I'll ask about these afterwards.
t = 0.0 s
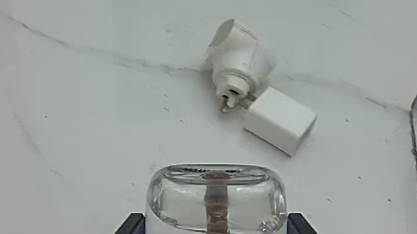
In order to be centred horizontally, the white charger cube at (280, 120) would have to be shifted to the left.
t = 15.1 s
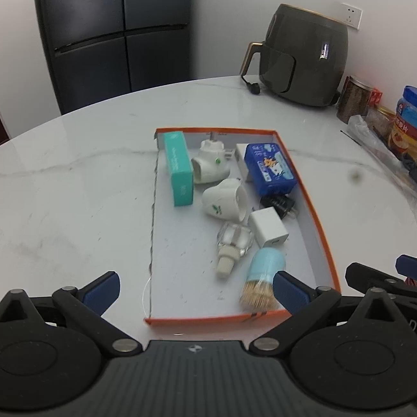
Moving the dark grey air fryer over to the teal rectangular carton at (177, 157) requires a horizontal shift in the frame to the left.
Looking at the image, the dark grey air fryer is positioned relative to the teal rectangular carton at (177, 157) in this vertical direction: up.
